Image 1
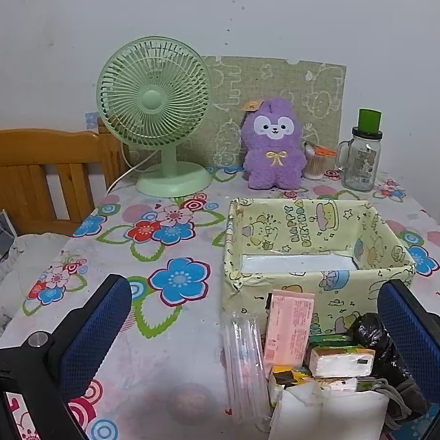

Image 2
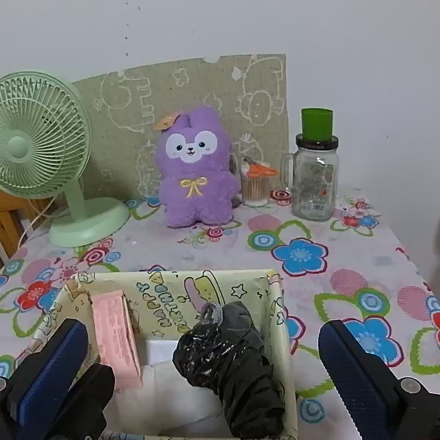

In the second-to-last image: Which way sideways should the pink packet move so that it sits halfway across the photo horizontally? left
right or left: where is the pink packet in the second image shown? left
